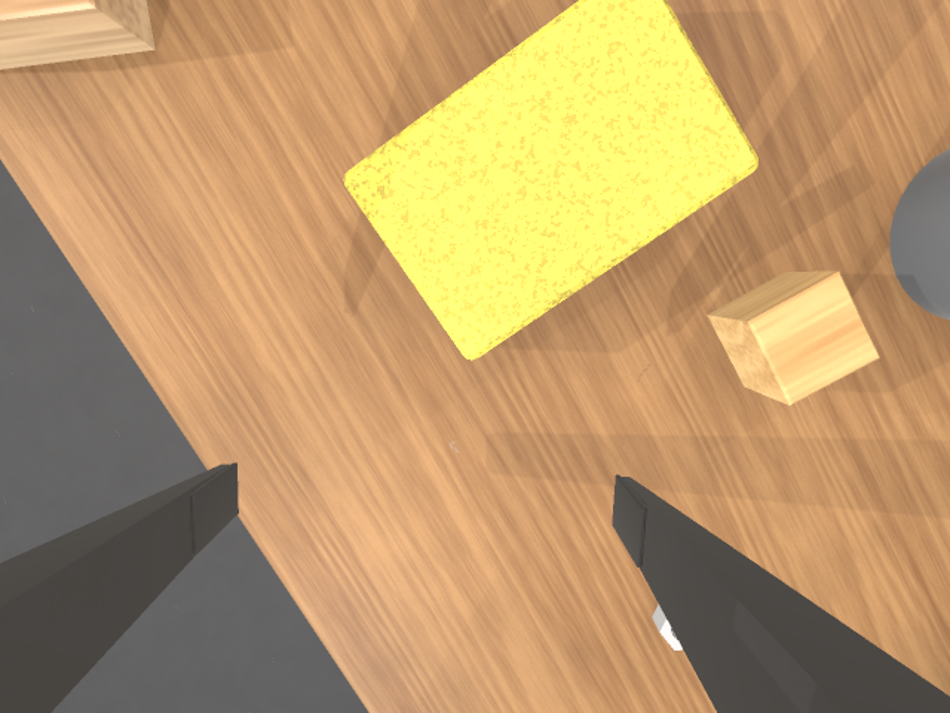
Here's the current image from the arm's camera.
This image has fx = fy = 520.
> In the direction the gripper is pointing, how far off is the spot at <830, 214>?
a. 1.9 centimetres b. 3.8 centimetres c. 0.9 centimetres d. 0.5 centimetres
b. 3.8 centimetres
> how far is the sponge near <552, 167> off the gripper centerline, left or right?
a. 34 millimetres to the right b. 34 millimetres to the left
a. 34 millimetres to the right
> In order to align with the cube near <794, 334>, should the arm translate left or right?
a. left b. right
b. right
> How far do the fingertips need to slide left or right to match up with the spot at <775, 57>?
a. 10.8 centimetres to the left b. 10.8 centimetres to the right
b. 10.8 centimetres to the right
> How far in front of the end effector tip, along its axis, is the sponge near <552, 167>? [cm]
0.9 centimetres
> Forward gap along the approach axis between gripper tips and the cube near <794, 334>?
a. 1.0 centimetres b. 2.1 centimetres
a. 1.0 centimetres
